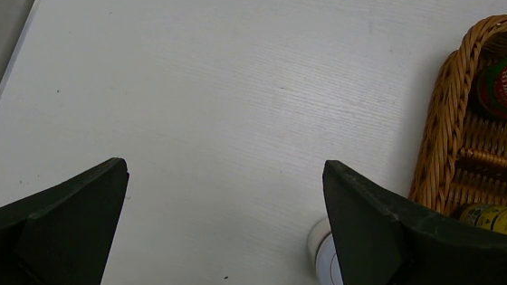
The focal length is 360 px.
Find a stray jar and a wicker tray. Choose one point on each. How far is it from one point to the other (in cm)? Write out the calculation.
Stray jar: pixel (502, 83), depth ≈ 28.3 cm
Wicker tray: pixel (474, 159), depth ≈ 28.0 cm
Difference across the image ≈ 6.6 cm
Depth difference = 28.3 - 28.0 = 0.3 cm
Total distance = sqrt(difference across the image^2 + depth difference^2) = sqrt(6.6^2 + 0.3^2) = 6.6 cm
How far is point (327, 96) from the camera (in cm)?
36.0
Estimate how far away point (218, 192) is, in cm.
35.7
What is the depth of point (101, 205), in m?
0.12
